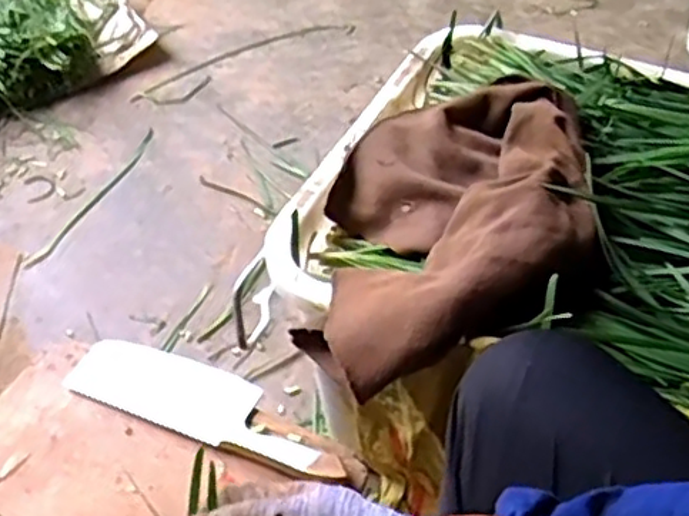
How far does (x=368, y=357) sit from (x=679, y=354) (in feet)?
0.849

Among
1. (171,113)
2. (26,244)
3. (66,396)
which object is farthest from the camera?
(171,113)

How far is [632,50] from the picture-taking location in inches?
63.17

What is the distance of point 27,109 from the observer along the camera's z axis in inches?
58.97

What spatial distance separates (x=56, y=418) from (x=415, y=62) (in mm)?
541

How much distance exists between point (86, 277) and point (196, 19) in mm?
708

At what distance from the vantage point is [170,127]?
4.748 feet

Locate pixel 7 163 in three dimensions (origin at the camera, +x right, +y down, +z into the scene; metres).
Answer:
(-0.578, -0.163, 1.413)

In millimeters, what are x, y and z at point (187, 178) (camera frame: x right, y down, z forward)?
(-264, -133, 1374)

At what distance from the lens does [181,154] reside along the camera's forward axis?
1.404 meters

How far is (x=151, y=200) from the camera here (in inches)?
53.76

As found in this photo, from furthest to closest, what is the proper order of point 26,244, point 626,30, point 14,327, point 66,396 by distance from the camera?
point 626,30 > point 26,244 > point 14,327 > point 66,396

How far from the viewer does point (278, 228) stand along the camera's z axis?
0.745 metres

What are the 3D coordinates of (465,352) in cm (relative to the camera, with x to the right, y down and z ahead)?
(9.6, 7.5, 64.0)

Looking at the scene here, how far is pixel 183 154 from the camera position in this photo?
4.602 ft

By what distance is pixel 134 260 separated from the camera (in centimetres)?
128.7

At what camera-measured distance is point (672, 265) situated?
71.7 cm

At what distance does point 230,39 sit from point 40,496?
3.793ft

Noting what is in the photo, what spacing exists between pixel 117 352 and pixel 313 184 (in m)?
0.250

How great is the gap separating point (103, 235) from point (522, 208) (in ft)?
2.717

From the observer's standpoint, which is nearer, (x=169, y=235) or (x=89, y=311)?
(x=89, y=311)

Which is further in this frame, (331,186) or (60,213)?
(60,213)
